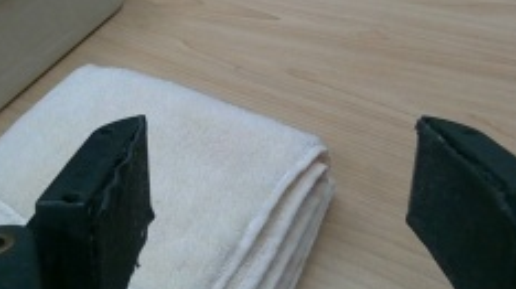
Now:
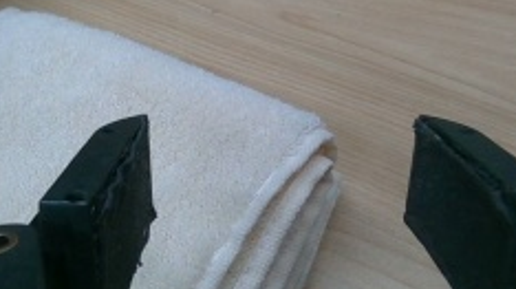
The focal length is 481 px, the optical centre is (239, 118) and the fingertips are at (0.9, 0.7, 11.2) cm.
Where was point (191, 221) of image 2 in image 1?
[219, 213]
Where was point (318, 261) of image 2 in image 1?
[314, 253]
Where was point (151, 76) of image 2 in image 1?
[202, 110]
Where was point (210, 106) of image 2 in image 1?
[243, 130]
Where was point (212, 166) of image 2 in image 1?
[244, 169]
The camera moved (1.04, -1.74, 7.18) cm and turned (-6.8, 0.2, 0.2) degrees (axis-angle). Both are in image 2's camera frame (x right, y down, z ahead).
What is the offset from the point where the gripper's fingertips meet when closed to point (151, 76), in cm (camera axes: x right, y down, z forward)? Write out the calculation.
In image 1: (202, 110)
Lens distortion: small
With the camera's turn undone = (202, 110) rotated by (6.8, -0.2, -0.2) degrees = (200, 53)
Disparity in x = 200 - 151 = 49 px
Pixels from centre = 200 - 239 = -39 px
Depth = (focal length * move right - pixels from centre * move ahead) / disparity = (481 * 1.04 - (-39) * 7.18) / 49 = (500.24 - (-280.02)) / 49 = 780.26 / 49 = 15.9 cm
Right of the camera = (x - centre x) * depth / focal length = (151 - 239) * 15.9 / 481 = -2.9 cm
Down from the camera = (y - centre y) * depth / focal length = (76 - 118) * 15.9 / 481 = -1.4 cm
From the fingertips = (right, down, depth) - fingertips = (-2.9, -1.4, 15.9) - (0.9, 0.7, 11.2) = (-3.8, -2.1, 4.7) cm
Between the fingers? no
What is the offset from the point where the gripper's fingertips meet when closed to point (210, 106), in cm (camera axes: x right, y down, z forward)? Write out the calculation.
In image 1: (243, 130)
Lens distortion: small
With the camera's turn undone = (243, 130) rotated by (6.8, -0.2, -0.2) degrees = (241, 73)
Disparity in y = 73 - 106 = -33 px
Pixels from centre = 73 - 118 = -45 px
Depth = (focal length * move down - pixels from centre * move ahead) / disparity = (481 * (-1.74) - (-45) * 7.18) / (-33) = (-836.94 - (-323.1)) / (-33) = -513.84 / (-33) = 15.6 cm
Right of the camera = (x - centre x) * depth / focal length = (210 - 239) * 15.6 / 481 = -0.9 cm
Down from the camera = (y - centre y) * depth / focal length = (106 - 118) * 15.6 / 481 = -0.4 cm
From the fingertips = (right, down, depth) - fingertips = (-0.9, -0.4, 15.6) - (0.9, 0.7, 11.2) = (-1.8, -1.1, 4.4) cm
Between the fingers? no
